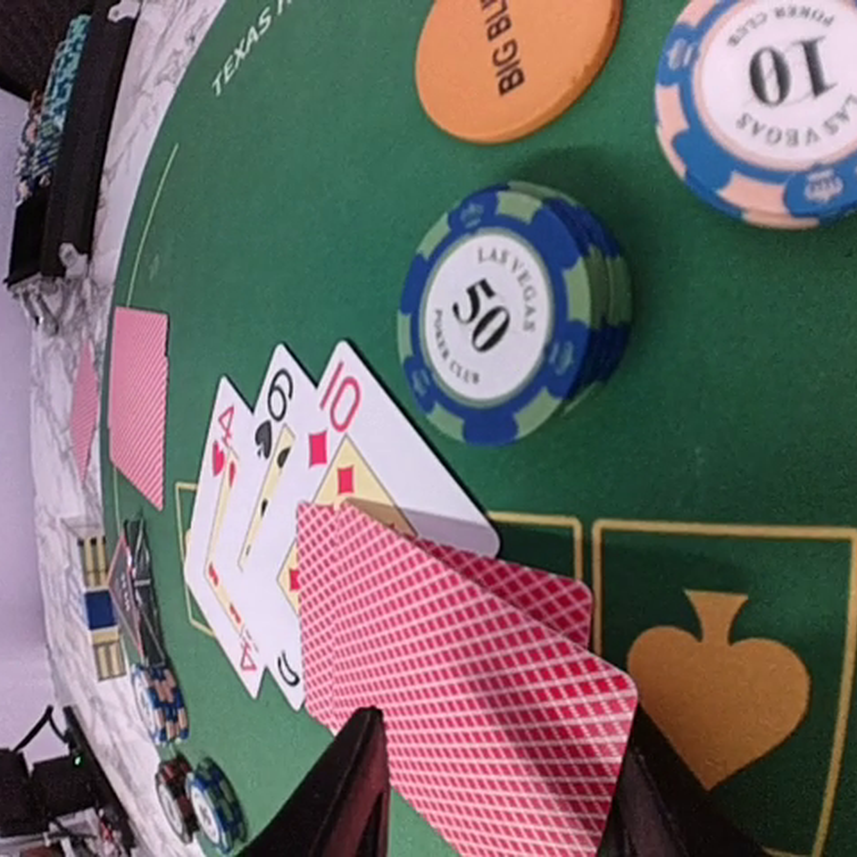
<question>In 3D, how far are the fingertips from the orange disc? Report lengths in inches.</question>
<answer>4.7 in</answer>
